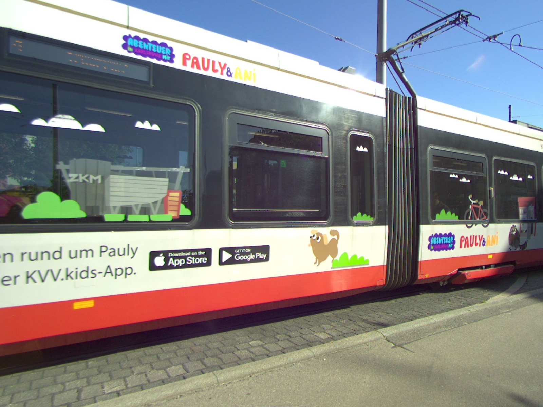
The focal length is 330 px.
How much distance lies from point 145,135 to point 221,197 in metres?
2.51

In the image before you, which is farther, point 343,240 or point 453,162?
point 453,162

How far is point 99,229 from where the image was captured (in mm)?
2948

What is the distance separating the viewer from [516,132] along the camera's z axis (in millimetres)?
7071

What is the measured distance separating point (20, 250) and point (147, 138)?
3.14m

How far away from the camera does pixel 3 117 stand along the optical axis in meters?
2.66

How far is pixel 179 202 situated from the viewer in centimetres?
334

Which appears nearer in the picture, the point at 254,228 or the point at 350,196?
the point at 254,228

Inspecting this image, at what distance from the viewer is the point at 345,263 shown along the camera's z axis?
4.49 metres

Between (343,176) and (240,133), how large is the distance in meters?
1.63

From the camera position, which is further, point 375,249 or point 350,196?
point 375,249

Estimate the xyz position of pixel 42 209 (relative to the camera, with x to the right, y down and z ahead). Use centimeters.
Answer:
(-194, 5, 288)

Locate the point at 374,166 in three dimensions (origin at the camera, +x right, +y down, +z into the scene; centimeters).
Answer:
(154, -54, 498)

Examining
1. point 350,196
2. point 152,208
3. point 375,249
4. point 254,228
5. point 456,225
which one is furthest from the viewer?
point 456,225

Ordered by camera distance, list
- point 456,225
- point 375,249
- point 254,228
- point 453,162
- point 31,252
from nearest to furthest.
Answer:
point 31,252 → point 254,228 → point 375,249 → point 456,225 → point 453,162

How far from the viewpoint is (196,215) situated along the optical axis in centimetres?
341

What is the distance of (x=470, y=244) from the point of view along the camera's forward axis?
6086mm

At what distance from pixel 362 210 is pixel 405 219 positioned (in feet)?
3.27

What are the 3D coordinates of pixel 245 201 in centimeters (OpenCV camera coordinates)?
(-29, -2, 366)

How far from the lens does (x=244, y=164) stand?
3.76 m

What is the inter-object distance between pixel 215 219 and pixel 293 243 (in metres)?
1.00

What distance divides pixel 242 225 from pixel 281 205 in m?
3.00

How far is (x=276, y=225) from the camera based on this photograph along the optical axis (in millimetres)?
3907
